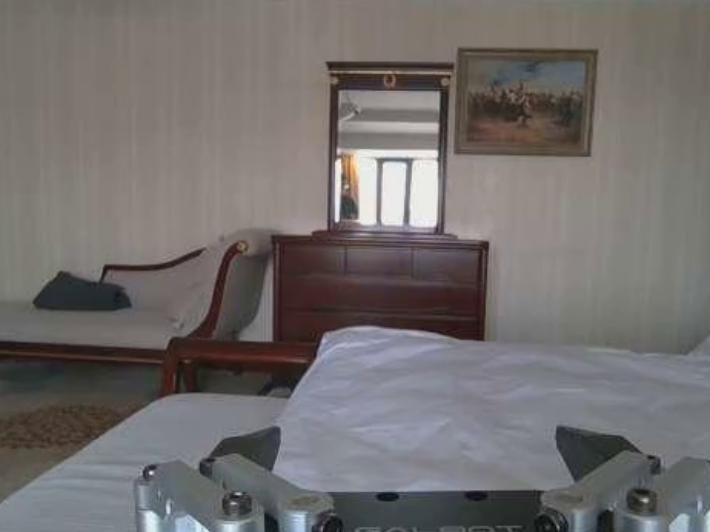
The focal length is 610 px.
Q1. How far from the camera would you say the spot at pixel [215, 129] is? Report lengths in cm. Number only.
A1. 377.8

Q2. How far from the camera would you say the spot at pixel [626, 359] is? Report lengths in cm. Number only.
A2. 154.7

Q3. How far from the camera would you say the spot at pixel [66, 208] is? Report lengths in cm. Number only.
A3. 392.3

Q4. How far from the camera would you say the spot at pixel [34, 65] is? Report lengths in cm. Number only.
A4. 389.3

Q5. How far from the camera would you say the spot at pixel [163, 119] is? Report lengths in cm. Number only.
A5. 381.2

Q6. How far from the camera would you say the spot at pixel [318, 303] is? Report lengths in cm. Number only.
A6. 328.4

